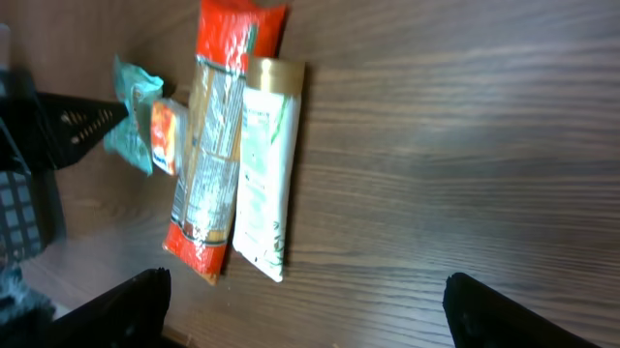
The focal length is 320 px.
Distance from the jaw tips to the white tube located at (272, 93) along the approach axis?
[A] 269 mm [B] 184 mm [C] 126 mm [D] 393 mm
[B] 184 mm
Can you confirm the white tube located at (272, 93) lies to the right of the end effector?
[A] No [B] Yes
[A] No
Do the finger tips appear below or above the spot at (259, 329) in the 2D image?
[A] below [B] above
[B] above
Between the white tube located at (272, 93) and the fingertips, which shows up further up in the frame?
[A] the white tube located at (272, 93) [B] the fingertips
[A] the white tube located at (272, 93)
